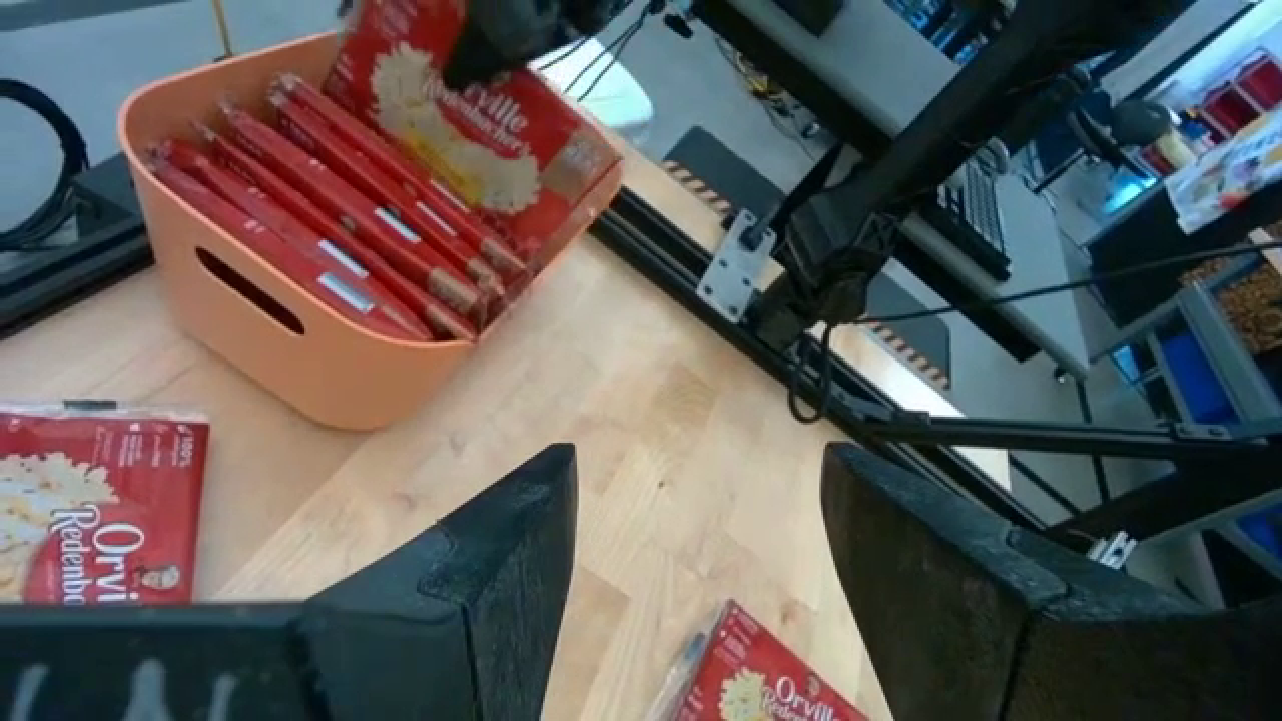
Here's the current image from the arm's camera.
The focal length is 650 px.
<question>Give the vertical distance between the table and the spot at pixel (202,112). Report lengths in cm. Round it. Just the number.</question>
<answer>10</answer>
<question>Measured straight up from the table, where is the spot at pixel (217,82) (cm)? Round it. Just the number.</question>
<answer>11</answer>
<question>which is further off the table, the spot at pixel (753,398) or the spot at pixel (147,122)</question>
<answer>spot at pixel (147,122)</answer>
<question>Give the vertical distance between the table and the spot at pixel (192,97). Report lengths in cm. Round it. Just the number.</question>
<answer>11</answer>
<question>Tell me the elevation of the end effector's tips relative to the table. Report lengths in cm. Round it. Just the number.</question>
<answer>28</answer>
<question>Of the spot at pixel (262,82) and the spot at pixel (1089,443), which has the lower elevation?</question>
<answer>spot at pixel (262,82)</answer>
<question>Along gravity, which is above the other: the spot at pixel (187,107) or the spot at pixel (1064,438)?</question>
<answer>spot at pixel (1064,438)</answer>
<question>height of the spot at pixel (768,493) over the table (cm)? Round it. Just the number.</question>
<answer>0</answer>
